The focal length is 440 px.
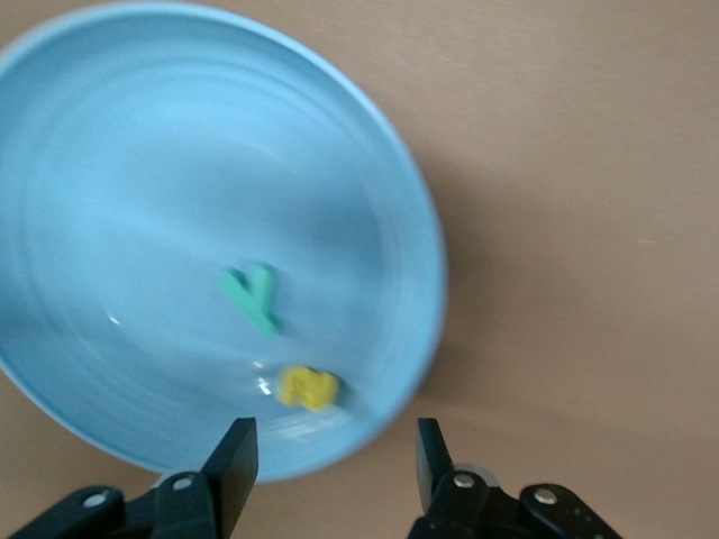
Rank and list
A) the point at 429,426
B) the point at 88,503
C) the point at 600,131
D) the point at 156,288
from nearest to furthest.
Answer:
the point at 88,503
the point at 429,426
the point at 600,131
the point at 156,288

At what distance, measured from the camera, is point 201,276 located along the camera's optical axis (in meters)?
0.19

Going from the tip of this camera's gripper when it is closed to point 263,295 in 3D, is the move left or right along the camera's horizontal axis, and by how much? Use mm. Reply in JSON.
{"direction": "left", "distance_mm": 33}

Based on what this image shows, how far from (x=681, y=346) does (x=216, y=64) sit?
0.23 meters

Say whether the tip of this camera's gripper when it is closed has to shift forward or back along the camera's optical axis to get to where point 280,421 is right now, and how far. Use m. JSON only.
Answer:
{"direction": "forward", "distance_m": 0.047}

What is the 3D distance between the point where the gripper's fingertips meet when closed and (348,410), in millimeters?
35

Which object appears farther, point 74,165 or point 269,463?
point 269,463

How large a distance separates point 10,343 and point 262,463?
0.12 metres

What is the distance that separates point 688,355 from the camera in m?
0.20

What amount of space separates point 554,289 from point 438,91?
0.320 ft

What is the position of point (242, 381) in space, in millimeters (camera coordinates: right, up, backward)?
(-58, -52, -210)

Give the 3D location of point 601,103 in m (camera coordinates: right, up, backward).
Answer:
(0.091, 0.065, -0.165)

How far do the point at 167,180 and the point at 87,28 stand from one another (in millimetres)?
57

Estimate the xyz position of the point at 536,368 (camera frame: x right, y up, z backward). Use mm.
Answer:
(82, -45, -204)

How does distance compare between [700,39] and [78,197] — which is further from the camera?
[78,197]

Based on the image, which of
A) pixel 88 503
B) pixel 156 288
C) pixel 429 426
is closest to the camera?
pixel 88 503

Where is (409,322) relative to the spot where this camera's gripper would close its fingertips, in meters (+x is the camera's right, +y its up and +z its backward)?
(0.030, 0.042, -0.016)

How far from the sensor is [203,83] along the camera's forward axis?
16.2 centimetres

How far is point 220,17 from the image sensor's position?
138mm

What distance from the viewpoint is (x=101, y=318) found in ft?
0.66

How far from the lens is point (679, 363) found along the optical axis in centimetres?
20.0

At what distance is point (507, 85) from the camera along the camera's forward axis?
16.5cm

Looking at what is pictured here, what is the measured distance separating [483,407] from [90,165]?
0.676 feet

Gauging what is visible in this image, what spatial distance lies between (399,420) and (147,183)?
0.16m

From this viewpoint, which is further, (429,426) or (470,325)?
(470,325)

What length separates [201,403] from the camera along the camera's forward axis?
0.698 ft

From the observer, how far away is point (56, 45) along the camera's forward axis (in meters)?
0.15
